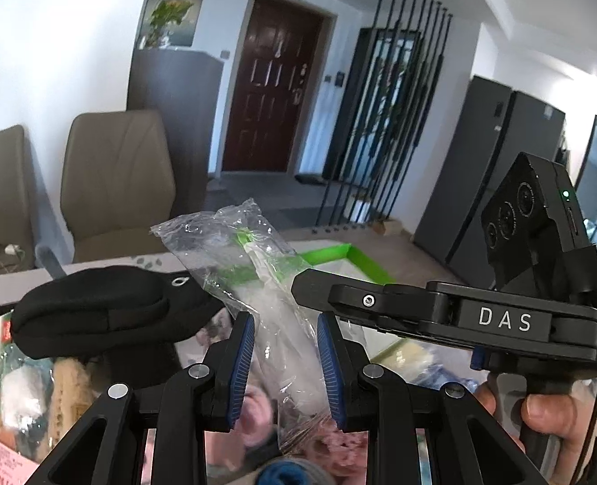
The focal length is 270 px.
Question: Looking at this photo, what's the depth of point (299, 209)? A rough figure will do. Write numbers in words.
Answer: Two hundred fifty-seven centimetres

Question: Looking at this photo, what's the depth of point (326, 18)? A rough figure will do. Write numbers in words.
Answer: Two hundred thirty-seven centimetres

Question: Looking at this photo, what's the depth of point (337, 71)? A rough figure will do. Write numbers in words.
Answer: Two hundred seventy-eight centimetres

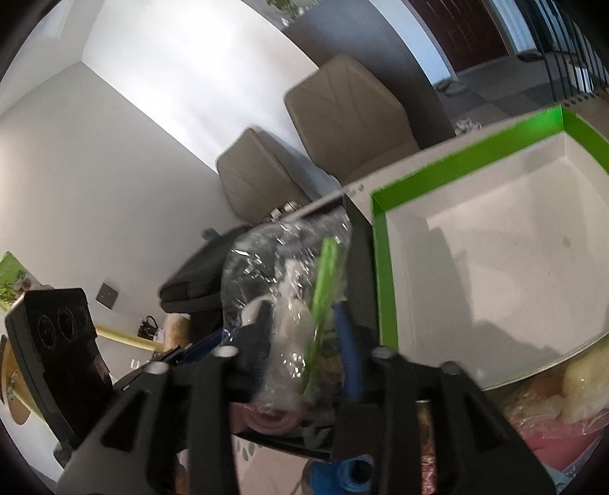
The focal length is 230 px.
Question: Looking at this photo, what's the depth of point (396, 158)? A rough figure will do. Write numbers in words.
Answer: Eighty-six centimetres

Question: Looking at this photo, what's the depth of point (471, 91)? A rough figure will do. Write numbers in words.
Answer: One hundred thirty-three centimetres

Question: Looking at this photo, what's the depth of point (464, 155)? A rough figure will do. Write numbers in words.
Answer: Eighteen centimetres

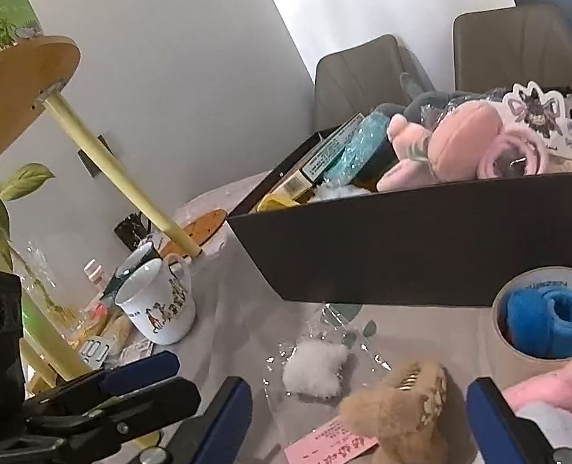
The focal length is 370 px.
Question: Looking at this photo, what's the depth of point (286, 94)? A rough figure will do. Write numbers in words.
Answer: One hundred forty centimetres

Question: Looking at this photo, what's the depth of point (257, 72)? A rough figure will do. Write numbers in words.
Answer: One hundred thirty centimetres

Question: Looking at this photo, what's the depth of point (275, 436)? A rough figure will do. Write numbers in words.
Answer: Twenty-five centimetres

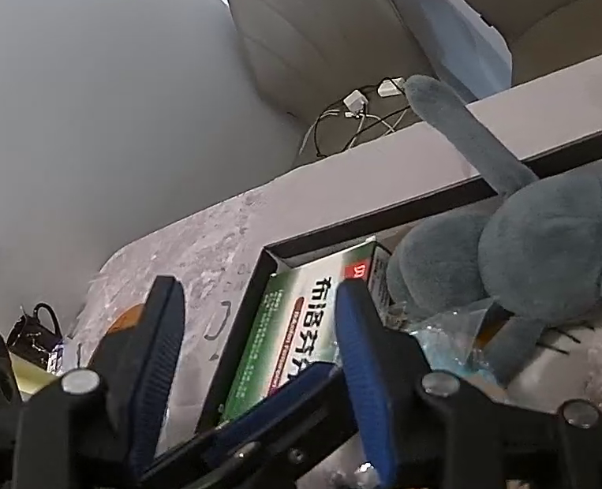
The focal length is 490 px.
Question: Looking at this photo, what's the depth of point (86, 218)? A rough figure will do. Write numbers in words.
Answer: Eighty-seven centimetres

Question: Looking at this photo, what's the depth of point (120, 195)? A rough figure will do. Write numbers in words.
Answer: Ninety-three centimetres

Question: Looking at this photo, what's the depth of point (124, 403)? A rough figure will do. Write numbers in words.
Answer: Eight centimetres

